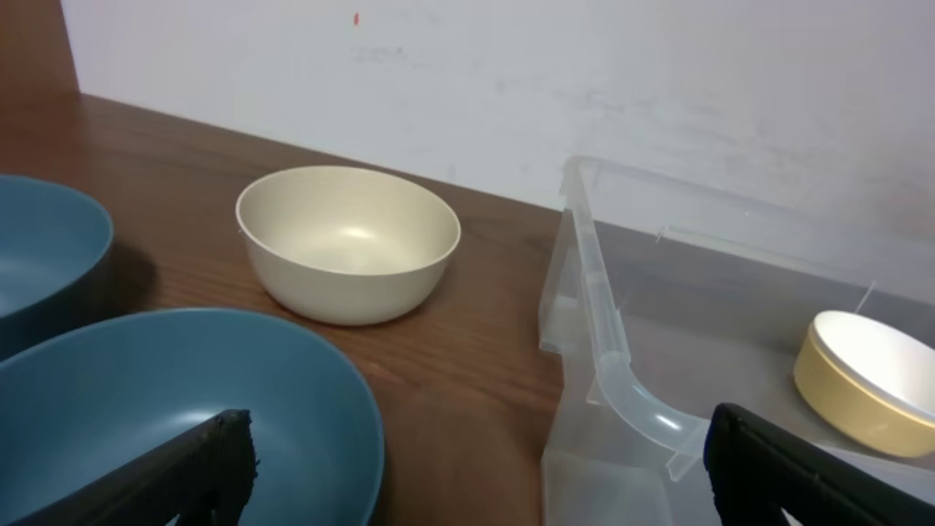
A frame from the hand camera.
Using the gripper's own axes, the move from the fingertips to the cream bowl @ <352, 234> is 4.3 inches to the left, 3.8 inches down and 13.2 inches forward.
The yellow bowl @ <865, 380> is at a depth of 13.1 inches.
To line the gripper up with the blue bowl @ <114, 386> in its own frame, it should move 7.2 inches to the left and 3.6 inches down.
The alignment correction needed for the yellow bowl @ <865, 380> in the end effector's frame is 11.0 inches to the right and 5.8 inches down.
